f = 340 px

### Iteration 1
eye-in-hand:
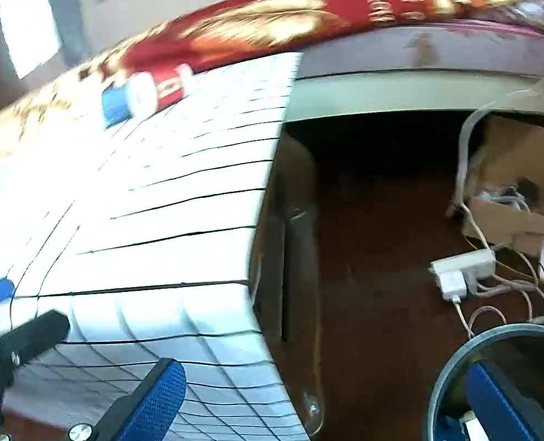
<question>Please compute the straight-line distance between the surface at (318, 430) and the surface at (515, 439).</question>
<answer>around 418mm</answer>
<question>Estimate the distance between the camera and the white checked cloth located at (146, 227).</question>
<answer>around 235mm</answer>
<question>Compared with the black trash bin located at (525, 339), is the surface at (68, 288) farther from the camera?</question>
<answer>no</answer>

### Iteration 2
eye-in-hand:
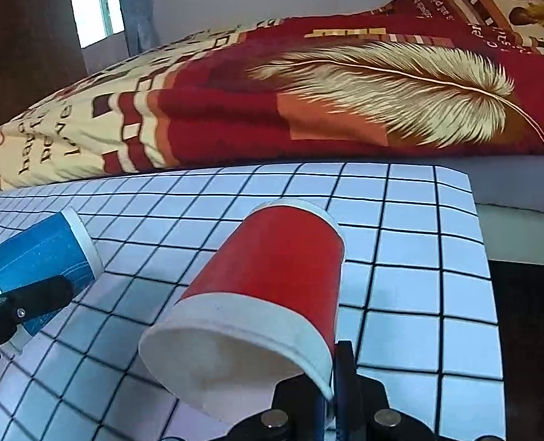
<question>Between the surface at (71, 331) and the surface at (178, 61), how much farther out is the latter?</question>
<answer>around 348mm</answer>
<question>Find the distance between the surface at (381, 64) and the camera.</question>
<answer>around 345mm</answer>
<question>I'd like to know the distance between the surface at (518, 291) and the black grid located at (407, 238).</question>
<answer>around 654mm</answer>

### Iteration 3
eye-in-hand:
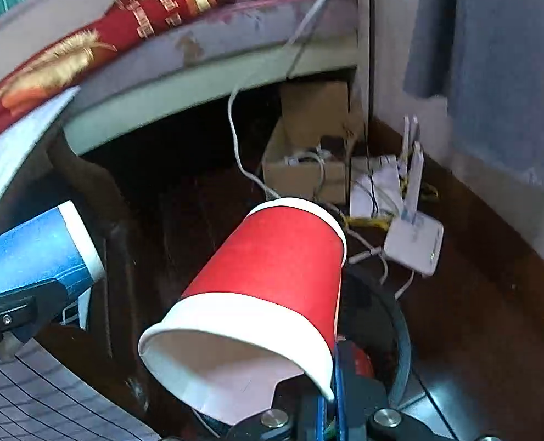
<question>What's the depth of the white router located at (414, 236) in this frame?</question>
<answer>around 644mm</answer>
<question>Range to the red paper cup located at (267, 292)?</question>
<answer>around 94mm</answer>
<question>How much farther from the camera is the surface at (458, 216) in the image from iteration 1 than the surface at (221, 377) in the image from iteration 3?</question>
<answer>624mm</answer>
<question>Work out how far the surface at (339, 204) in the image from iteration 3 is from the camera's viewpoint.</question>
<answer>around 797mm</answer>
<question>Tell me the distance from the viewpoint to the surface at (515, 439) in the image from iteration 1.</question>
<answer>around 57mm</answer>
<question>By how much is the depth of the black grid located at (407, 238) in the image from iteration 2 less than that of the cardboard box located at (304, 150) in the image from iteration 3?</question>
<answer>719mm</answer>
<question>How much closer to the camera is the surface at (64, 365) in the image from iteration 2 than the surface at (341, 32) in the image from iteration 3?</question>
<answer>573mm</answer>
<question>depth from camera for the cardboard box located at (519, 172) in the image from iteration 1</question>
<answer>around 734mm</answer>
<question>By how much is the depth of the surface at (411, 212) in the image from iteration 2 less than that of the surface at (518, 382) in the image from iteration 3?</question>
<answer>151mm</answer>
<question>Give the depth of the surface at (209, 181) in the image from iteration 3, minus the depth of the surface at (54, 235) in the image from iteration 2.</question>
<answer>821mm</answer>
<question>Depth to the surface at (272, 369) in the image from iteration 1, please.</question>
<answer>around 220mm</answer>
